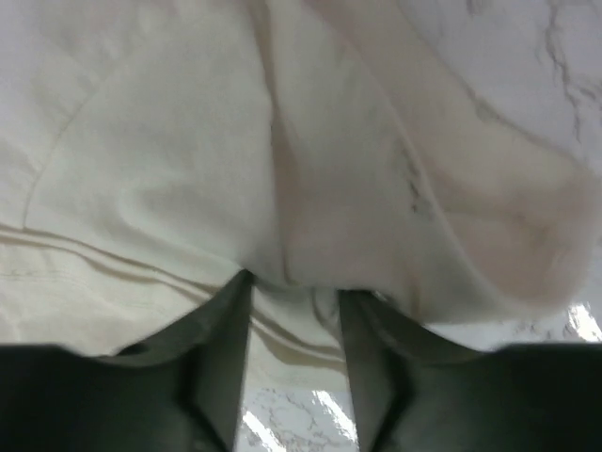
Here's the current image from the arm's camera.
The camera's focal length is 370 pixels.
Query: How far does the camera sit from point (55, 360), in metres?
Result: Estimated at 0.034 metres.
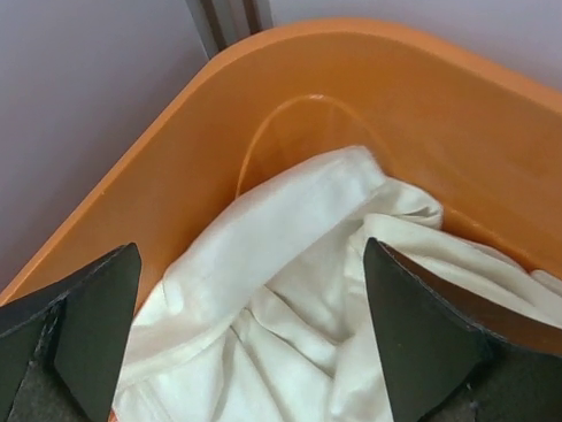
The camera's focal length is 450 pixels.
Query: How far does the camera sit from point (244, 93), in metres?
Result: Estimated at 0.198 metres.
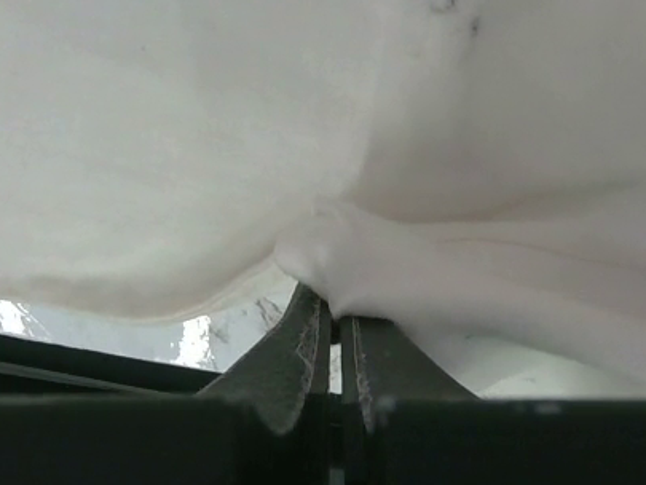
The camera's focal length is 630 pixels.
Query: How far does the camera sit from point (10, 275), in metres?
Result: Estimated at 0.205 metres.
